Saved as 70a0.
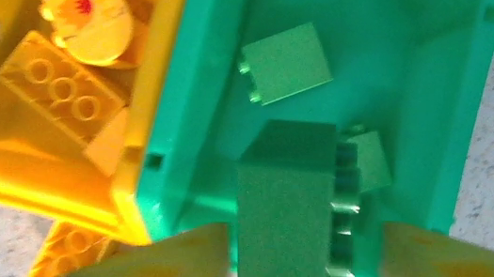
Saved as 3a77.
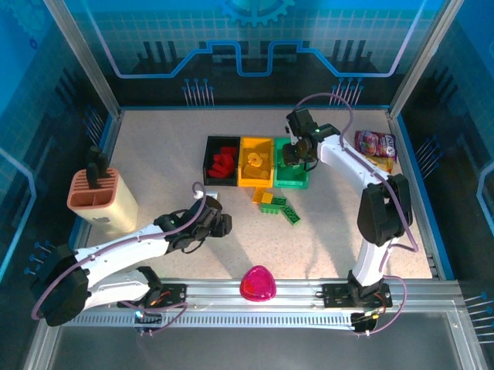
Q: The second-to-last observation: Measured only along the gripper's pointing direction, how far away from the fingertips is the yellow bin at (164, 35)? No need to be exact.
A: The yellow bin at (164, 35): 0.07 m.
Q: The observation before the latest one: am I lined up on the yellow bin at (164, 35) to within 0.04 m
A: no
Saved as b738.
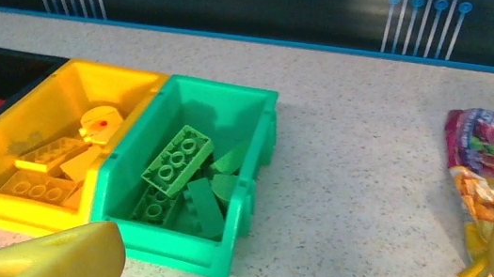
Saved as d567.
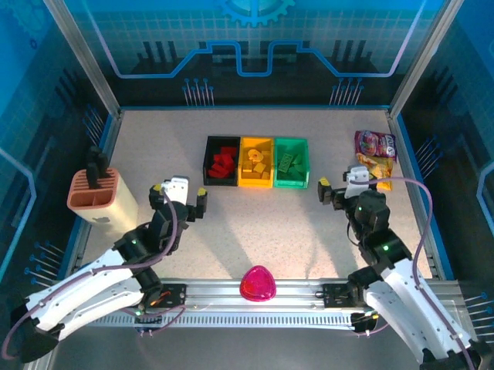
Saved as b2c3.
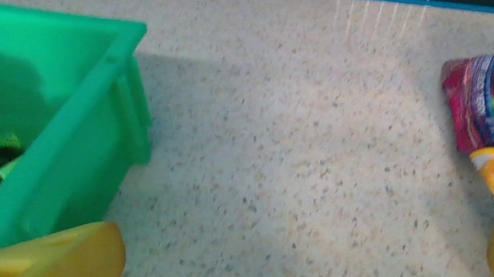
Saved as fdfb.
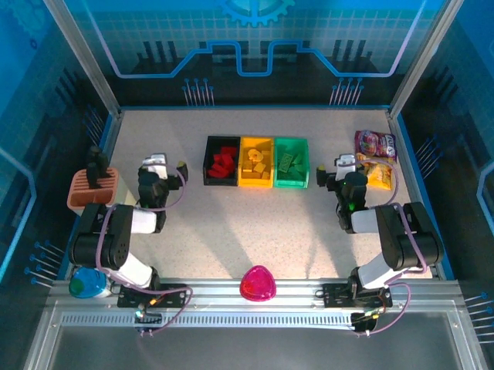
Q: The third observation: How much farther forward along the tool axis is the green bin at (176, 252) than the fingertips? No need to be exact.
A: Around 0.14 m forward.
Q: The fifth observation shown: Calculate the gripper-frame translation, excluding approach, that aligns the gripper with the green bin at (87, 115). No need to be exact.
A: Shift 0.09 m left and 0.00 m up.
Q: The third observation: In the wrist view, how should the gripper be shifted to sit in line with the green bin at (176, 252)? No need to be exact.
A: The move is 0.10 m left and 0.16 m down.
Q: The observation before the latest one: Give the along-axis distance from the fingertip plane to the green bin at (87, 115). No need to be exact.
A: Around 0.06 m to go.
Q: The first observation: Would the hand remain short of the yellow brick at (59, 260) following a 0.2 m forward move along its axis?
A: no
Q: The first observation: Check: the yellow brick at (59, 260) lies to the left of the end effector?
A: yes
